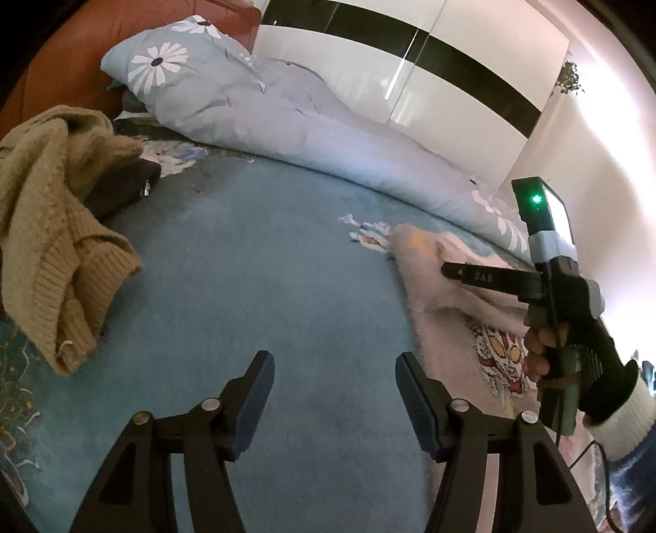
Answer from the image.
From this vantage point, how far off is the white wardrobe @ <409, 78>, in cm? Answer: 113.2 cm
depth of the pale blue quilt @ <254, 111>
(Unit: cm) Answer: 42.9 cm
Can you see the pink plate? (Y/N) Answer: N
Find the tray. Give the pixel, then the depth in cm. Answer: No tray in view, so I can't say.
